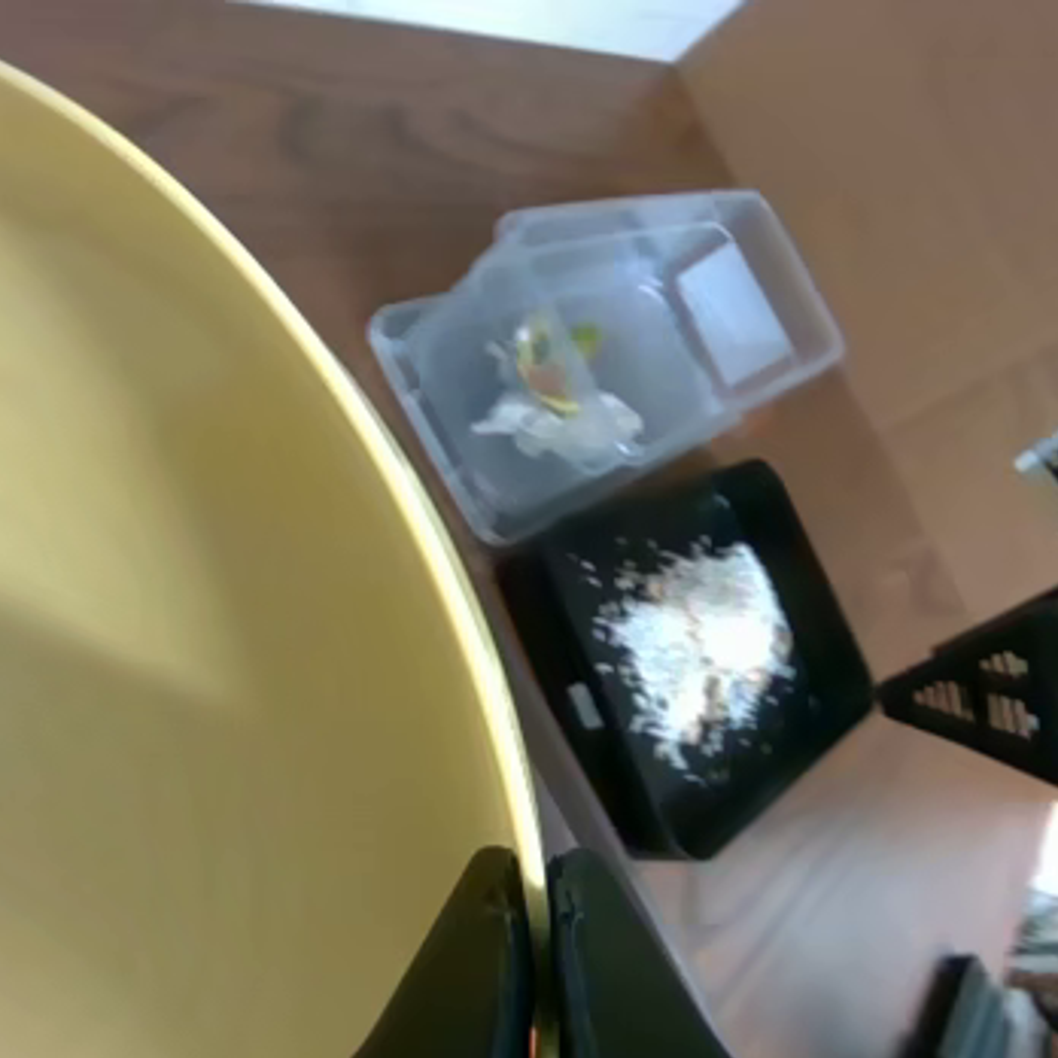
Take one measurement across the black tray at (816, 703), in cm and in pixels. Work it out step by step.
Physical span ≈ 19.6 cm
Edge pixels: (624, 502), (764, 806)
Apparent span = √((764 − 624)² + (806 − 502)²) = 335 px
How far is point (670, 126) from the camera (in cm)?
89.0
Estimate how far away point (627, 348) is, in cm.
68.3
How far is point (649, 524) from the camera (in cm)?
62.3
